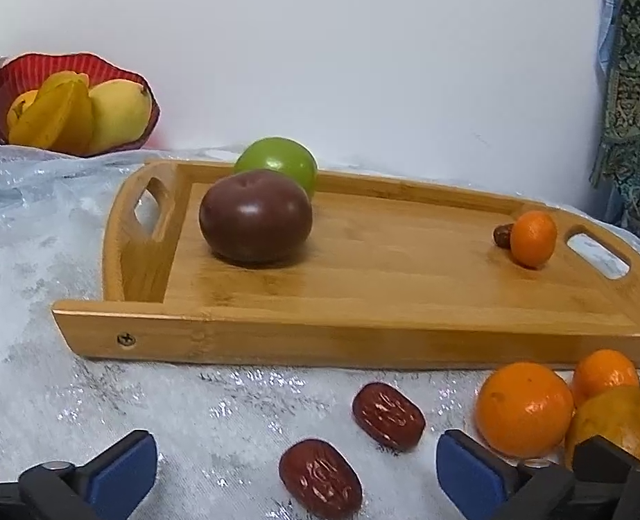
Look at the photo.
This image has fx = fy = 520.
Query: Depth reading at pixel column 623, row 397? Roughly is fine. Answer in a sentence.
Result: In camera coordinates, pixel column 623, row 397 has a depth of 176 mm.
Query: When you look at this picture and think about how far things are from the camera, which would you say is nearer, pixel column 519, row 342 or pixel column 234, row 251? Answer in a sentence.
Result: In this photo, of pixel column 519, row 342 and pixel column 234, row 251, the one closer to the camera is pixel column 519, row 342.
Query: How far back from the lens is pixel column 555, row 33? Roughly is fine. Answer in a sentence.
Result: Relative to the camera, pixel column 555, row 33 sits at a depth of 721 mm.
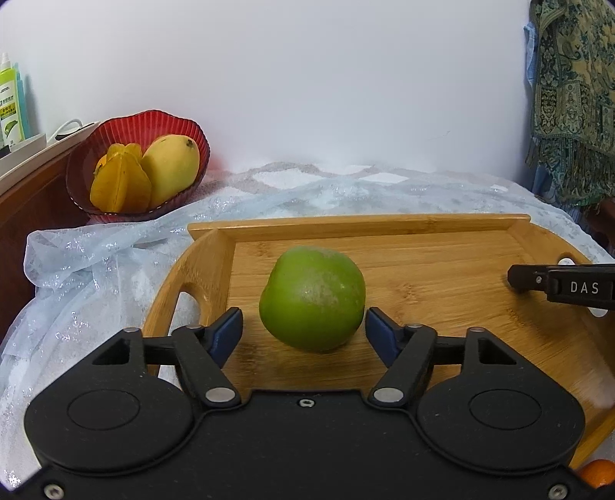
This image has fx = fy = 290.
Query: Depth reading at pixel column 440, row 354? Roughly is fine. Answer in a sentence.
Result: In camera coordinates, pixel column 440, row 354 has a depth of 91 mm.
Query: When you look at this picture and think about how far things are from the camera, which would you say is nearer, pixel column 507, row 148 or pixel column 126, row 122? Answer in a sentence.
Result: In this photo, of pixel column 507, row 148 and pixel column 126, row 122, the one closer to the camera is pixel column 126, row 122.
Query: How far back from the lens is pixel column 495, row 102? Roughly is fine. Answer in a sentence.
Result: Relative to the camera, pixel column 495, row 102 sits at a depth of 478 mm.
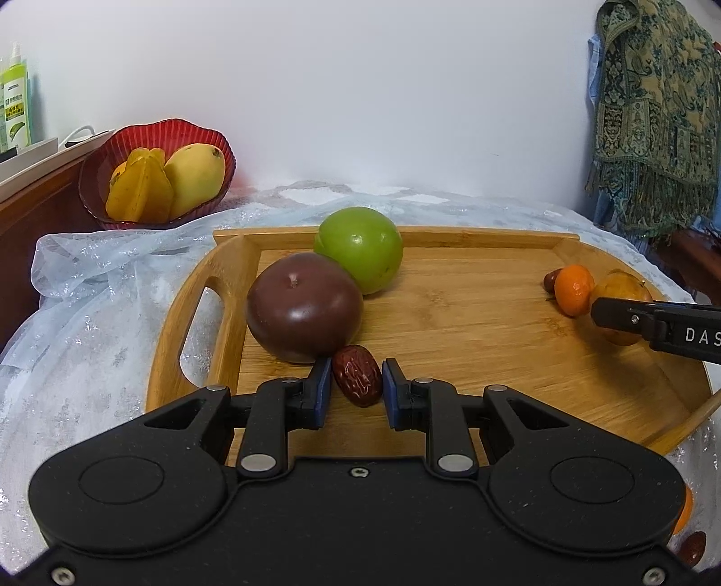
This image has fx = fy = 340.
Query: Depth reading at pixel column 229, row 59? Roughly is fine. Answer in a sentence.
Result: In camera coordinates, pixel column 229, row 59 has a depth of 418 mm.
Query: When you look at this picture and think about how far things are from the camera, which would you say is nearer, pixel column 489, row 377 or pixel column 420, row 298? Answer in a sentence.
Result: In this photo, of pixel column 489, row 377 and pixel column 420, row 298, the one closer to the camera is pixel column 489, row 377.
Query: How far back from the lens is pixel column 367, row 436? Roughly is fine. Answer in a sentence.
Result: Relative to the camera, pixel column 367, row 436 sits at a depth of 147 mm.
